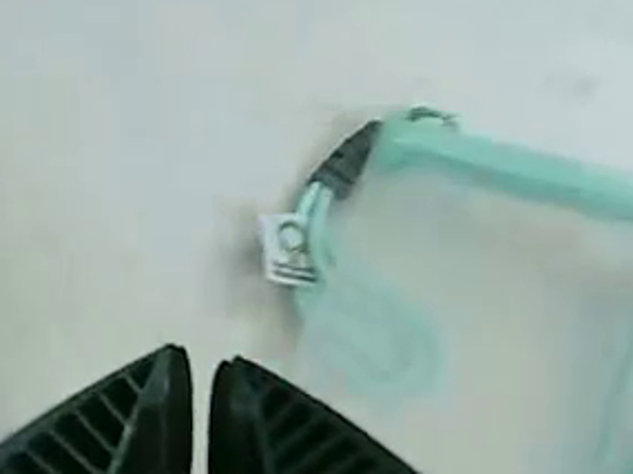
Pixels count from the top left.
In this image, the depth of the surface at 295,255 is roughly 37 cm.
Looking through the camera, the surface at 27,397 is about 36 cm away.
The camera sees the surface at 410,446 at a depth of 35 cm.
